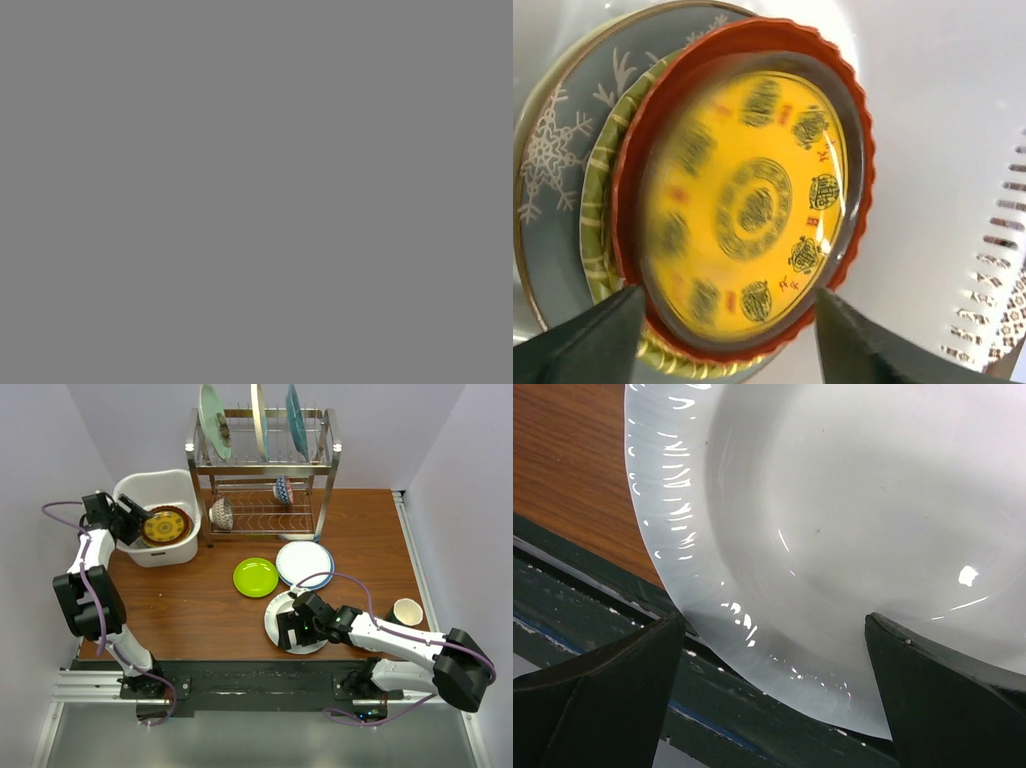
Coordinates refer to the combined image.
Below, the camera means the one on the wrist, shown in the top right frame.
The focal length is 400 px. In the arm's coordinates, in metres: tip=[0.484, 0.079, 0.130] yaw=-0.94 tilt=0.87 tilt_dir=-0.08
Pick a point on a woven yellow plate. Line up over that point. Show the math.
Woven yellow plate: pixel (601, 220)
Spot straight below the gripper: (676, 267)
Offset right in the image ≈ -0.030 m
Offset up in the image ≈ 0.025 m
Image right, in the arm's axes = (cos(yaw), sin(yaw)) = (cos(-0.94), sin(-0.94)) = (0.590, -0.808)
Image up, in the arm's axes = (-sin(yaw), cos(yaw)) = (0.808, 0.590)
Move = offset right × image right + offset up × image up = -0.030 × (0.590, -0.808) + 0.025 × (0.808, 0.590) = (0.003, 0.039) m
New position = tip + move = (0.484, 0.079) + (0.003, 0.039) = (0.487, 0.118) m
Length of the move = √(0.003² + 0.039²) = 0.039 m
Already lined up (within 0.02 m)? 0.039 ≥ 0.02, so no
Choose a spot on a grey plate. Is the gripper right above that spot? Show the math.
Grey plate: pixel (549, 184)
Spot straight below the gripper: (676, 267)
Offset right in the image ≈ -0.044 m
Offset up in the image ≈ 0.037 m
Image right, in the arm's axes = (cos(yaw), sin(yaw)) = (cos(-0.94), sin(-0.94)) = (0.590, -0.808)
Image up, in the arm's axes = (-sin(yaw), cos(yaw)) = (0.808, 0.590)
Move = offset right × image right + offset up × image up = -0.044 × (0.590, -0.808) + 0.037 × (0.808, 0.590) = (0.004, 0.057) m
New position = tip + move = (0.484, 0.079) + (0.004, 0.057) = (0.488, 0.136) m
Length of the move = √(0.004² + 0.057²) = 0.057 m
Lined up (within 0.02 m)? 0.057 ≥ 0.02, so no
